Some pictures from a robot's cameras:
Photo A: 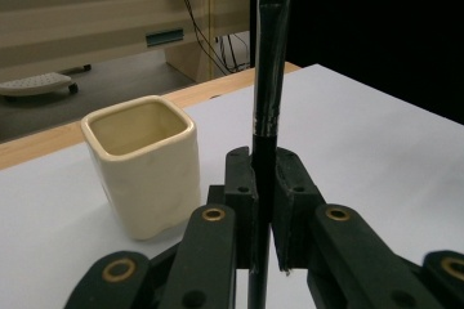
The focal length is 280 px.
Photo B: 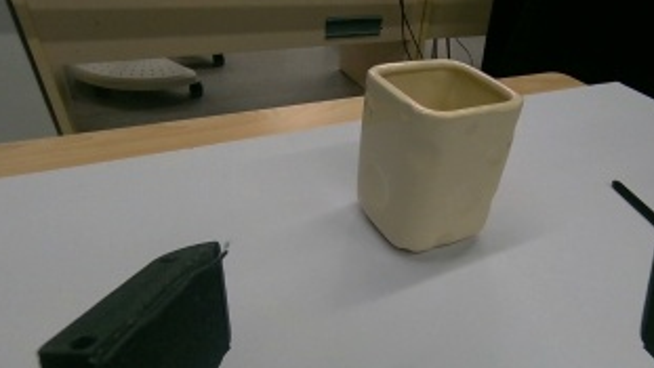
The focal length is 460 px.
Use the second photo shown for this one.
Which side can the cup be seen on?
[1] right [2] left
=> 1
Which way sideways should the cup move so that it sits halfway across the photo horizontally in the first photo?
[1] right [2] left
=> 1
